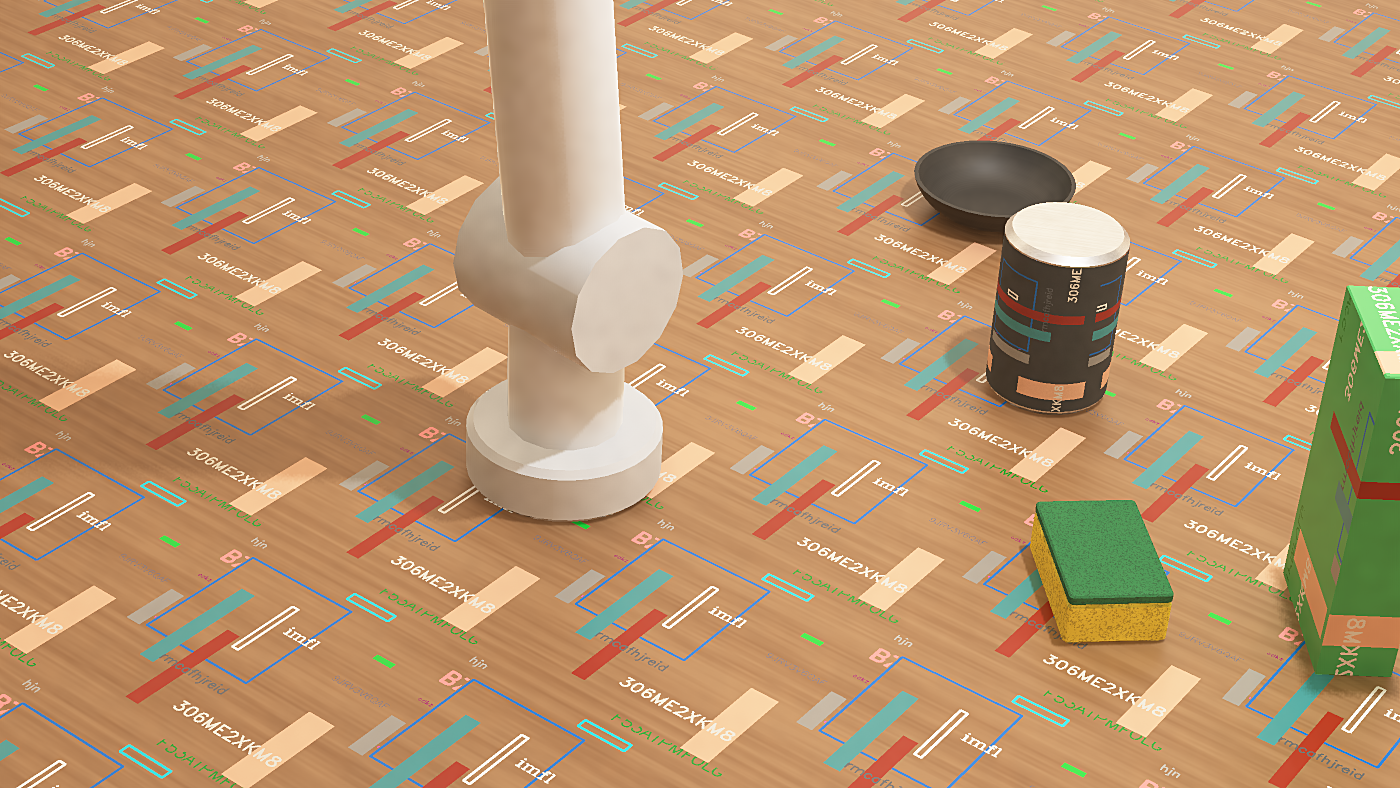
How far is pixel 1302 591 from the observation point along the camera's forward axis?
1333mm

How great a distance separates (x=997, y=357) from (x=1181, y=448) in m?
0.122

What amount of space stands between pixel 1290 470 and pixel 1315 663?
0.188m

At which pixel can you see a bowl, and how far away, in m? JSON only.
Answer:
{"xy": [990, 181], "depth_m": 1.733}

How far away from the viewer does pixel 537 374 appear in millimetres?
1357

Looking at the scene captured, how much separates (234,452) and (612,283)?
0.264 metres

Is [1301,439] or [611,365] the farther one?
[1301,439]

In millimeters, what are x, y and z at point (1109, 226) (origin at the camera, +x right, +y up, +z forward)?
(243, 99, 1471)

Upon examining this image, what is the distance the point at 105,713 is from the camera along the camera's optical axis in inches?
48.42

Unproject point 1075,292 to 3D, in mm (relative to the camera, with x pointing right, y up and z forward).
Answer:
(219, 59, 1446)

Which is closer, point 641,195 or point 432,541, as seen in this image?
point 432,541

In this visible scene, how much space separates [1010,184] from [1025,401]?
0.924ft

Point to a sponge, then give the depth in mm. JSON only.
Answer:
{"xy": [1100, 571], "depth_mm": 1315}

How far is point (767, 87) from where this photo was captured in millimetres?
1854

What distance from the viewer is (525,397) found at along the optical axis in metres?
1.370

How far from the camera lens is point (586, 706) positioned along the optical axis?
1.252 m

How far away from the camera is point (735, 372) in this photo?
1521mm

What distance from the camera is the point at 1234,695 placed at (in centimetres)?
128.4
